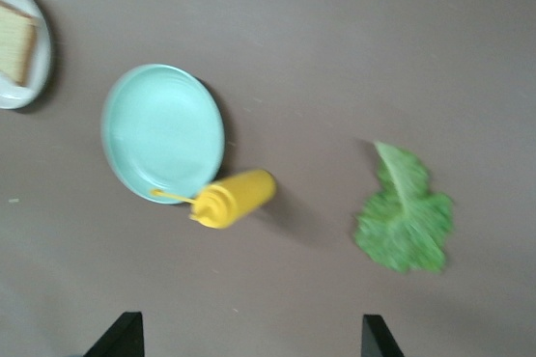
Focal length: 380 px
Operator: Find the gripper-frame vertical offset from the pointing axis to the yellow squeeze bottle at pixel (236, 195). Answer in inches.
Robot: 0.9 up
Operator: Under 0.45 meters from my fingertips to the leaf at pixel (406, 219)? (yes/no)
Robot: Yes
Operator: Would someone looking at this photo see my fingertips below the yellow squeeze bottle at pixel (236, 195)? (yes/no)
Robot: Yes
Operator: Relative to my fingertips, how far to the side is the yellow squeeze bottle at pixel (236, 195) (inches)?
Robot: 1.4 to the left
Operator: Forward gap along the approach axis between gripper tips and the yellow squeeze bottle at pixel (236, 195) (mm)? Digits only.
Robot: 244
